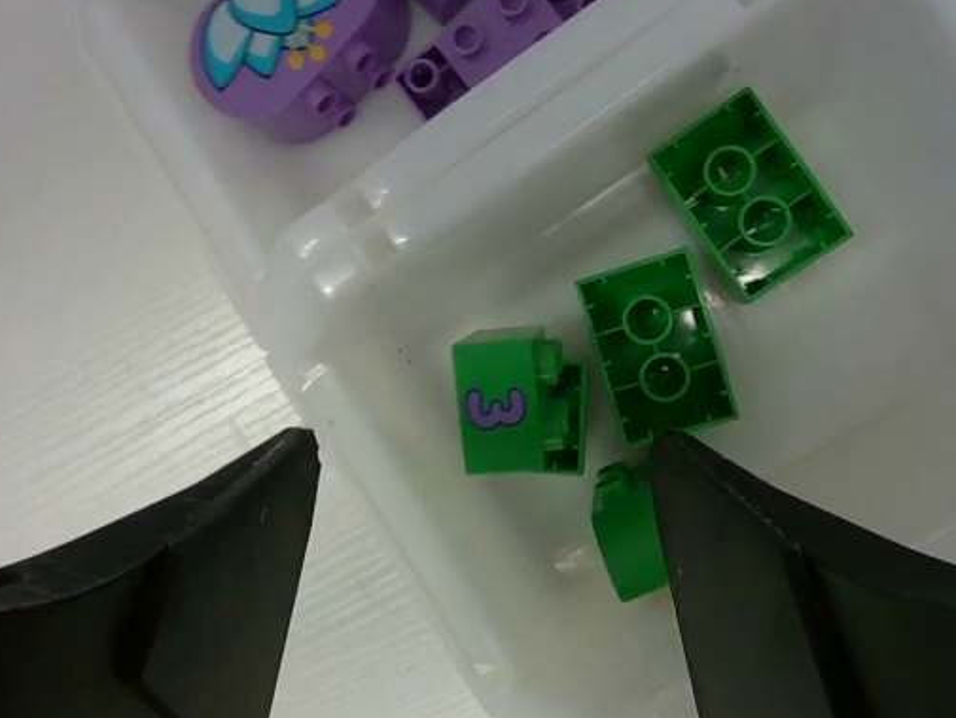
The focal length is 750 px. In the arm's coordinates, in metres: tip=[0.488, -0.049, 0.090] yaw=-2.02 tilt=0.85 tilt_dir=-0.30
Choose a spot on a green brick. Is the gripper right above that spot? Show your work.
Green brick: pixel (521, 396)
Spot straight below the gripper: (512, 419)
Error right in the image: about 0.003 m
Error up in the image: about 0.006 m
Image right, in the arm's axes = (cos(yaw), sin(yaw)) = (cos(-2.02), sin(-2.02)) = (-0.434, -0.901)
Image up, in the arm's axes = (-sin(yaw), cos(yaw)) = (0.901, -0.434)
Move = error right * image right + error up * image up = 0.003 * (-0.434, -0.901) + 0.006 * (0.901, -0.434) = (0.004, -0.005) m
New position = tip + move = (0.488, -0.049) + (0.004, -0.005) = (0.492, -0.054) m
Length of the move = sqrt(0.004^2 + (-0.005)^2) = 0.006 m
Lined up (within 0.02 m)? 0.006 < 0.02, so yes
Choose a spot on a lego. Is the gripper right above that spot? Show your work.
Lego: pixel (733, 175)
Spot straight below the gripper: (512, 419)
Error right in the image: about 0.058 m
Error up in the image: about 0.064 m
Image right, in the arm's axes = (cos(yaw), sin(yaw)) = (cos(-2.02), sin(-2.02)) = (-0.434, -0.901)
Image up, in the arm's axes = (-sin(yaw), cos(yaw)) = (0.901, -0.434)
Move = error right * image right + error up * image up = 0.058 * (-0.434, -0.901) + 0.064 * (0.901, -0.434) = (0.032, -0.080) m
New position = tip + move = (0.488, -0.049) + (0.032, -0.080) = (0.520, -0.129) m
Length of the move = sqrt(0.032^2 + (-0.080)^2) = 0.086 m
Lined up (within 0.02 m)? 0.086 >= 0.02, so no
